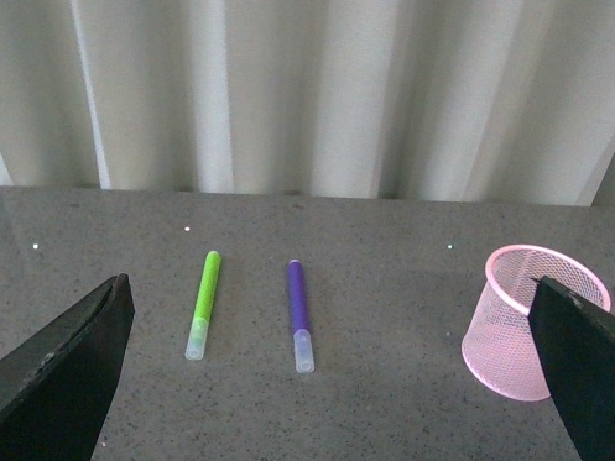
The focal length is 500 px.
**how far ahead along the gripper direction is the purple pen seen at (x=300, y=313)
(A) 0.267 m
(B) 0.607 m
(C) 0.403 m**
A

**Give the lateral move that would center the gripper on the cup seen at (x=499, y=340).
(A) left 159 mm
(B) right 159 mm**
B

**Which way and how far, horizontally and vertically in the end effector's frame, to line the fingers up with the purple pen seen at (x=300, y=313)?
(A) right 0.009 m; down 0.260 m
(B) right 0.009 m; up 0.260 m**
A

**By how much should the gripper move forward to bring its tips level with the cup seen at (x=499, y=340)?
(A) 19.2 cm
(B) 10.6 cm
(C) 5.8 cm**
A

